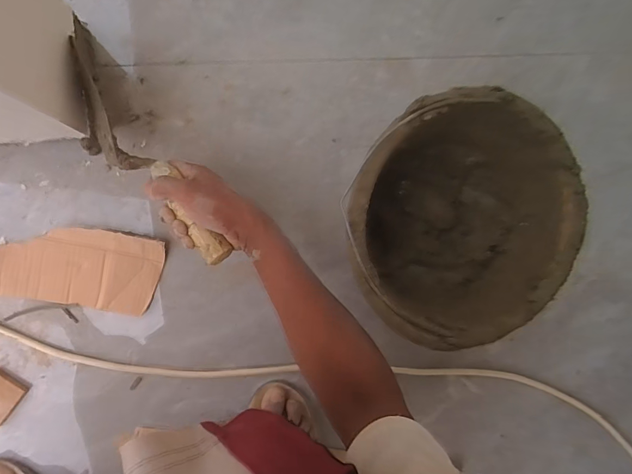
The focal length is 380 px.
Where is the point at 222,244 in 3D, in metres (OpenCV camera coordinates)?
(-0.101, 0.010, 0.408)

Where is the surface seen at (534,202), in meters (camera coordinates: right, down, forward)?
(0.246, -0.036, 0.461)

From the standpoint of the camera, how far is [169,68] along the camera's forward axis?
0.49 m

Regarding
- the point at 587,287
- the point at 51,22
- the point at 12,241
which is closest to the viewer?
the point at 51,22

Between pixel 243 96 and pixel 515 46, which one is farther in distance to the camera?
pixel 515 46

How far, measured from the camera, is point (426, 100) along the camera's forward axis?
1.249 ft

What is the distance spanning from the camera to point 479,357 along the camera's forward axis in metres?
0.58

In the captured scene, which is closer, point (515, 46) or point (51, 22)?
point (51, 22)

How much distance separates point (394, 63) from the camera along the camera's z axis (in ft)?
1.80

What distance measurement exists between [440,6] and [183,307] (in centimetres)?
53.5

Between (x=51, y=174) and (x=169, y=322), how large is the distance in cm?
24.3

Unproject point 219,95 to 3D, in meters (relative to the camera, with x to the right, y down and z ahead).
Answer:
(-0.126, -0.179, 0.505)

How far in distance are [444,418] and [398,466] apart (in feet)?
1.31

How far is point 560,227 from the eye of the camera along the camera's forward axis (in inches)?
17.29

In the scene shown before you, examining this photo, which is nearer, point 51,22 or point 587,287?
point 51,22

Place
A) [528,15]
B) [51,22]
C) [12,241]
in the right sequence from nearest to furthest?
[51,22], [12,241], [528,15]

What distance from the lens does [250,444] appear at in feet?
0.64

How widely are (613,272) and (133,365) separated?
73.3 centimetres

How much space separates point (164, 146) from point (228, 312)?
0.24 metres

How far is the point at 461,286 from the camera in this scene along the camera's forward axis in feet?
1.61

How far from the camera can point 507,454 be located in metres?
0.62

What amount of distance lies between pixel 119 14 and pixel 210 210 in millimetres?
304

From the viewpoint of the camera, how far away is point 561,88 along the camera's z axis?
60.5 cm
